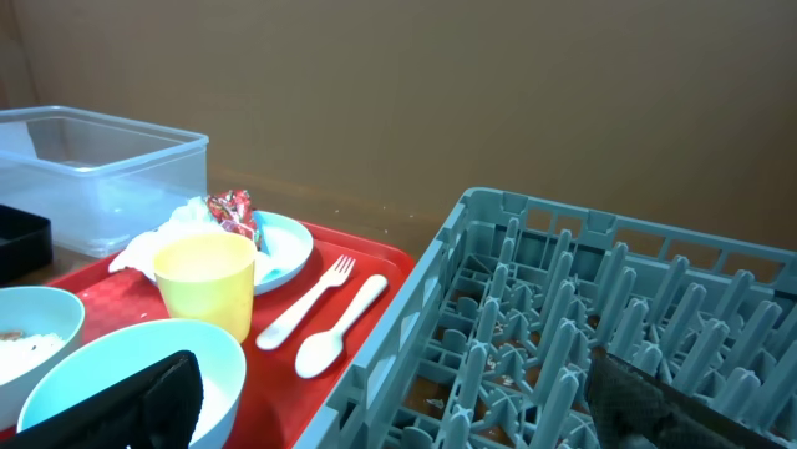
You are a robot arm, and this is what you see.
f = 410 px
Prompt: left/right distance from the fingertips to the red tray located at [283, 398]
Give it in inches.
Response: Left by 3.3 in.

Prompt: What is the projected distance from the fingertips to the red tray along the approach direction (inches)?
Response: 5.8 in.

